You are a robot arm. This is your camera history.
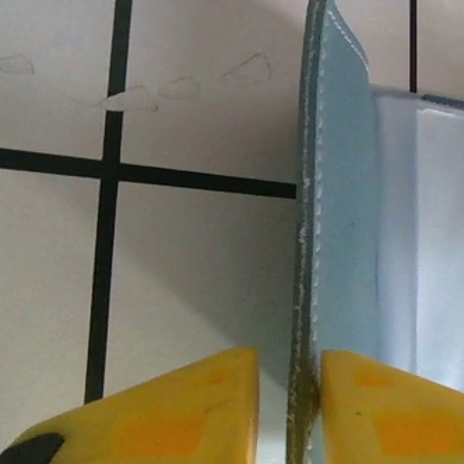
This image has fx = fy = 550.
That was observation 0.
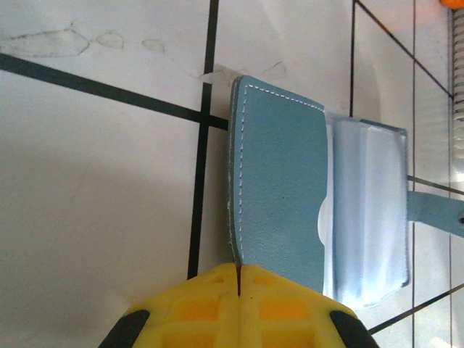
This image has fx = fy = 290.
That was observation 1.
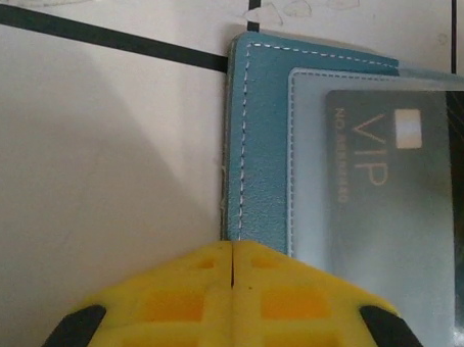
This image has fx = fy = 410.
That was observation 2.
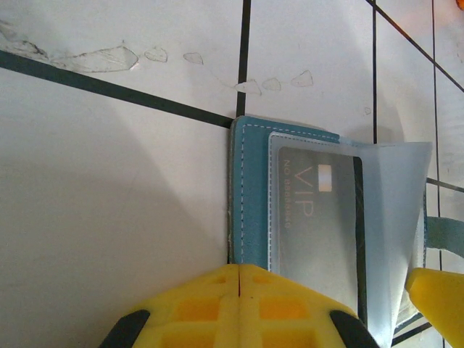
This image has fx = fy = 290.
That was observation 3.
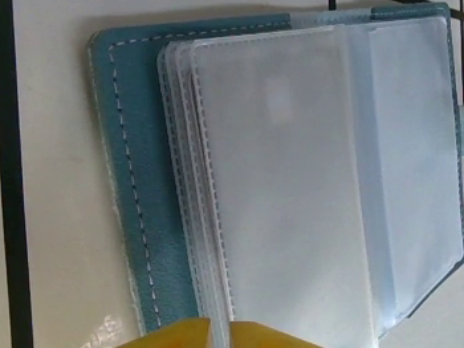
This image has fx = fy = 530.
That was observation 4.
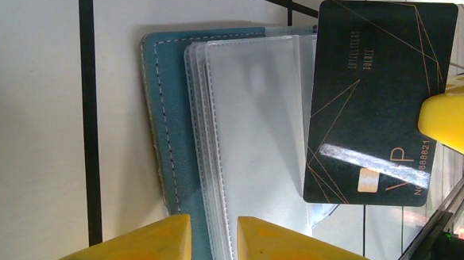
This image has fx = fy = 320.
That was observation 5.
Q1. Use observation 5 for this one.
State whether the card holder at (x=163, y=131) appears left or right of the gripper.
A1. left

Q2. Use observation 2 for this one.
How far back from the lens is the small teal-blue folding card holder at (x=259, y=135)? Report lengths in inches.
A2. 3.8

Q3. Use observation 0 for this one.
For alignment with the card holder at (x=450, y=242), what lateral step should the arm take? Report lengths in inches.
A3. right: 1.8

